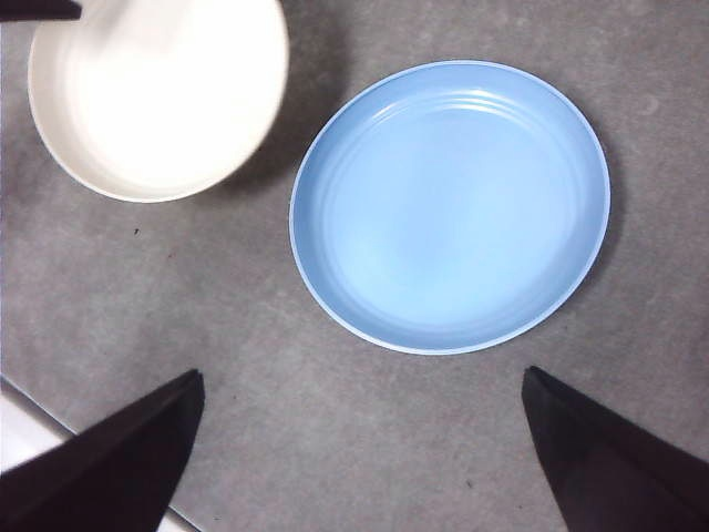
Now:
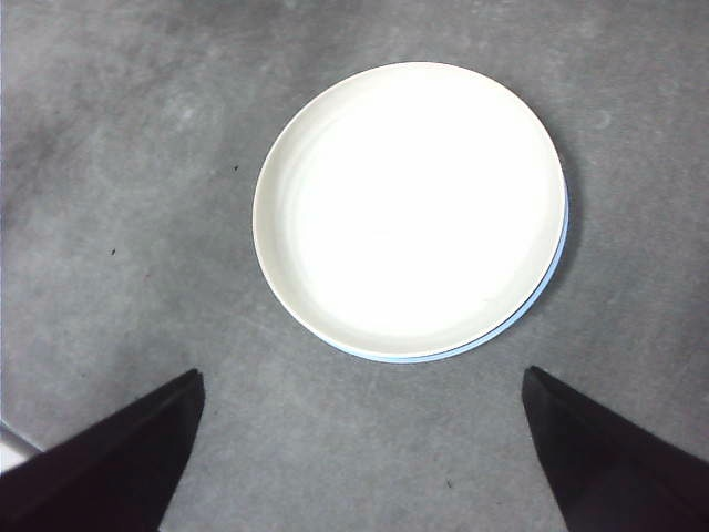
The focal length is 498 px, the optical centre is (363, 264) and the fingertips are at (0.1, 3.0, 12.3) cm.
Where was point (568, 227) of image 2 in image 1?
[608, 223]
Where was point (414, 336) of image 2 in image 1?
[442, 328]
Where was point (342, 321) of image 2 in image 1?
[365, 311]
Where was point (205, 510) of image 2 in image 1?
[222, 494]
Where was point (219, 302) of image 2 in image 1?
[240, 285]
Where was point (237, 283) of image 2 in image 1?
[258, 267]
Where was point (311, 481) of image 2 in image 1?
[328, 472]
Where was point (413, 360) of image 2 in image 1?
[436, 353]
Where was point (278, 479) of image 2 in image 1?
[295, 467]
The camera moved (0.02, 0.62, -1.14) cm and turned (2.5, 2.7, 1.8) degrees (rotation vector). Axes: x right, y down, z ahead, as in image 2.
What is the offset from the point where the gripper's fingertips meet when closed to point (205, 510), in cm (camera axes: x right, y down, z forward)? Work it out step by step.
Match in image 1: (222, 494)
Lens distortion: small
With the camera's turn undone = (222, 494) rotated by (-2.5, -2.7, -1.8) degrees = (201, 529)
Shift in y = 529 − 510 = 19 px
Pixels from centre = 529 − 264 = 265 px
Depth = (focal length × move down − pixels from centre × move ahead) ÷ shift = (498 × 0.62 − 265 × (-1.14)) ÷ 19 = (308.76 − (-302.1)) ÷ 19 = 610.86 ÷ 19 = 32.2 cm
Right of the camera ≈ -10.1 cm
Down from the camera ≈ 15.8 cm
Offset = (right, down, depth) − fingertips = (-10.1, 15.8, 32.2) − (0.1, 3.0, 12.3) = (-10.2, 12.8, 19.9) cm
Between the fingers? no
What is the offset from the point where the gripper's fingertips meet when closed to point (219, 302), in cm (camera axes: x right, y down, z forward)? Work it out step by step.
Match in image 1: (240, 285)
Lens distortion: small
With the camera's turn undone = (240, 285) rotated by (-2.5, -2.7, -1.8) degrees = (215, 312)
Shift in y = 312 − 302 = 10 px
Pixels from centre = 312 − 264 = 48 px
Depth = (focal length × move down − pixels from centre × move ahead) ÷ shift = (498 × 0.62 − 48 × (-1.14)) ÷ 10 = (308.76 − (-54.72)) ÷ 10 = 363.48 ÷ 10 = 36.3 cm
Right of the camera = (x − centre x) × depth ÷ focal length = (219 − 363) × 36.3 ÷ 498 = -10.5 cm
Down from the camera = (y − centre y) × depth ÷ focal length = (302 − 264) × 36.3 ÷ 498 = 2.8 cm
Offset = (right, down, depth) − fingertips = (-10.5, 2.8, 36.3) − (0.1, 3.0, 12.3) = (-10.6, -0.2, 24.0) cm
Between the fingers? no
